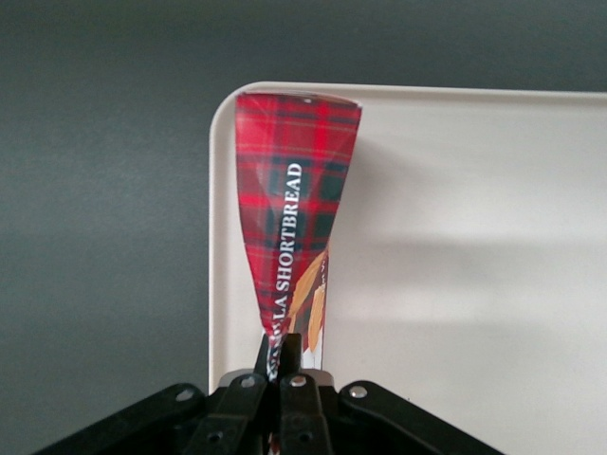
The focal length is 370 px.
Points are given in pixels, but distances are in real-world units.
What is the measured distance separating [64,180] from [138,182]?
0.049m

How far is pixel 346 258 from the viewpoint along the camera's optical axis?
0.246 meters

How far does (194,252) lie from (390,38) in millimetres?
189

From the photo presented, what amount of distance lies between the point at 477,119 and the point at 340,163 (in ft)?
0.525

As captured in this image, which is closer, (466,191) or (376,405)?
(376,405)

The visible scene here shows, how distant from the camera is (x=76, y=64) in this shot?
9.28 inches

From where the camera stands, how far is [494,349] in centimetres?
25.1

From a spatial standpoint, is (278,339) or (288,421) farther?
(278,339)

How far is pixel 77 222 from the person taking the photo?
9.63 inches

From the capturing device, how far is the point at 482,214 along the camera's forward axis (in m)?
0.244

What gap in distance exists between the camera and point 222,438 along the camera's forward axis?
0.084m

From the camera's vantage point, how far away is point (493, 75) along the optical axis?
236mm

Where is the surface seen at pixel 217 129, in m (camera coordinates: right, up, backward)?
(-0.057, 0.066, -0.234)

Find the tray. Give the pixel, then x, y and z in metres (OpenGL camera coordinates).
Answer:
[454,247], at (0.099, -0.010, -0.245)

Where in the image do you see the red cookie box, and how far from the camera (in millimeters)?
(295, 212), 122 millimeters

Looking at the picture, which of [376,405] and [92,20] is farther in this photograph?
[92,20]

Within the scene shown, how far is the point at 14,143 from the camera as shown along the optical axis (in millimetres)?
240

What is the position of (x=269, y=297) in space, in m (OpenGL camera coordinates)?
(-0.013, -0.022, -0.127)

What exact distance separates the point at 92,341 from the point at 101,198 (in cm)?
9.9
